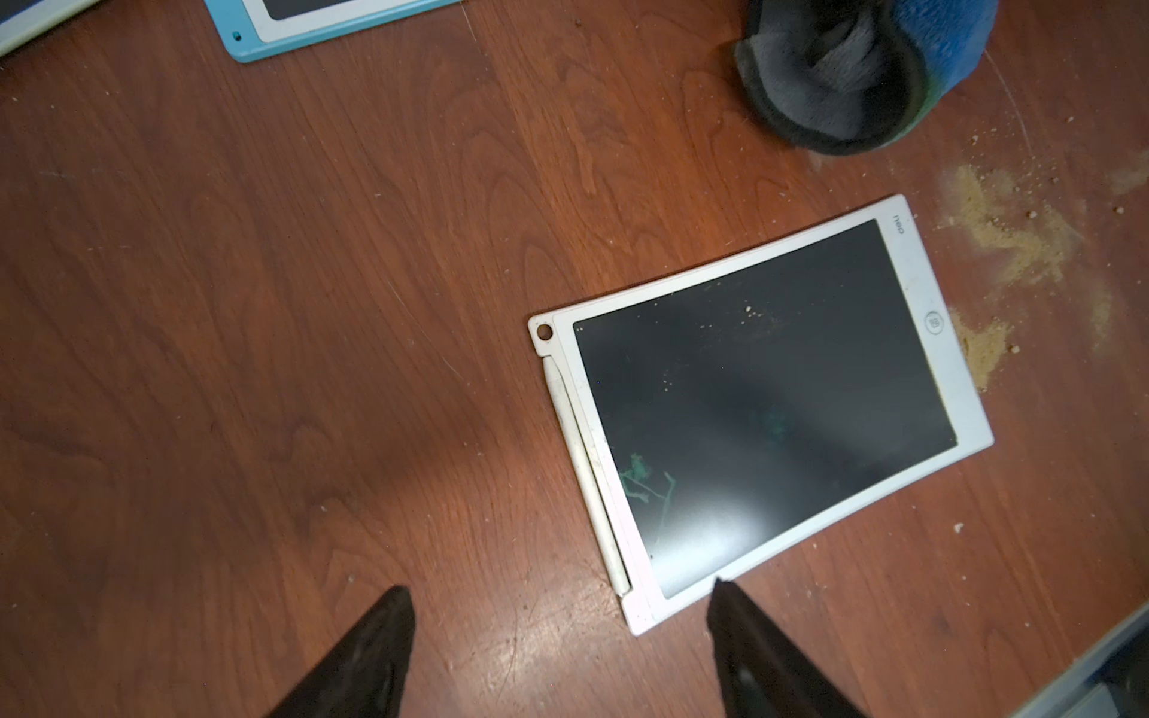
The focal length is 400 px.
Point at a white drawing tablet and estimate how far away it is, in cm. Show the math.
Location: (761, 411)
Opposite edges: (712, 263), (812, 534)
Size in the image = sqrt((812 - 712)^2 + (534 - 263)^2) = 289 px
Physical size ≈ 15.2 cm
Distance from the camera = focal length * physical size / size in the image = 400 * 15.2 / 289 = 21.0 cm
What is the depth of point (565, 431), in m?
0.204
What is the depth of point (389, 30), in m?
0.212
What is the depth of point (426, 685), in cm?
18.6
